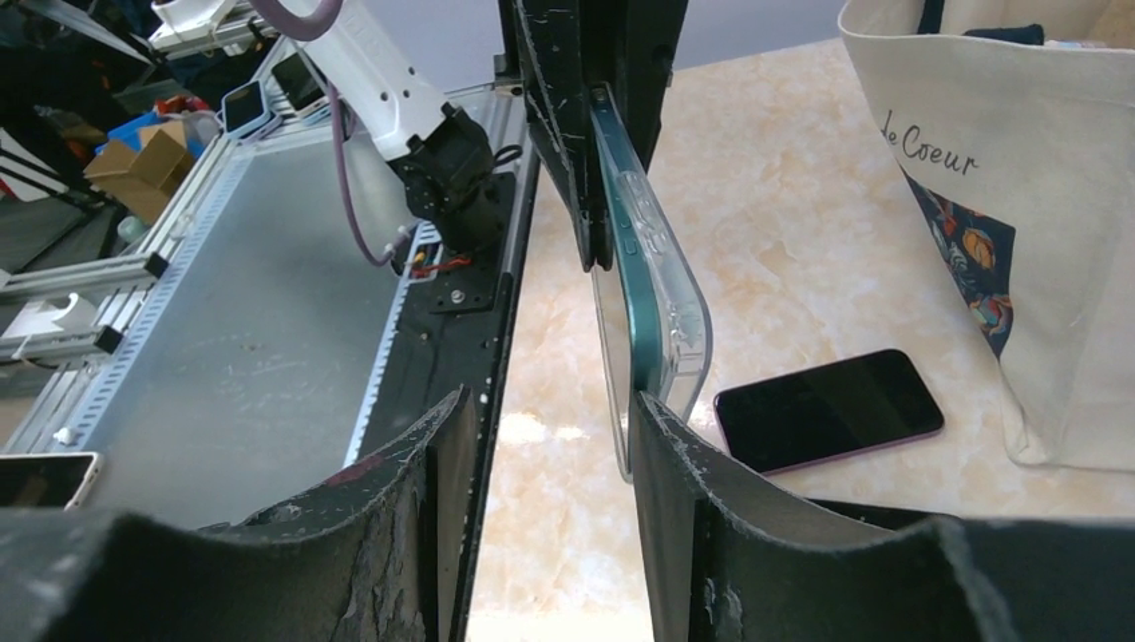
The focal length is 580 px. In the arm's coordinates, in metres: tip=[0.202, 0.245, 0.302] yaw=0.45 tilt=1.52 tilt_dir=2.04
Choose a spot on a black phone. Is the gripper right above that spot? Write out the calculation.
Black phone: at (841, 408)
Spot straight below the gripper: (670, 617)
Gap right in the image ≈ 0.137 m
Gap up in the image ≈ 0.128 m
Image right, in the arm's axes = (cos(yaw), sin(yaw)) = (cos(0.45), sin(0.45)) = (0.900, 0.435)
Image up, in the arm's axes = (-sin(yaw), cos(yaw)) = (-0.435, 0.900)
Move = gap right × image right + gap up × image up = 0.137 × (0.900, 0.435) + 0.128 × (-0.435, 0.900) = (0.068, 0.175) m
Target = tip + move = (0.202, 0.245) + (0.068, 0.175) = (0.270, 0.420) m
Distance to move = √(0.068² + 0.175²) = 0.188 m
Lined up (within 0.02 m)? 0.188 ≥ 0.02, so no
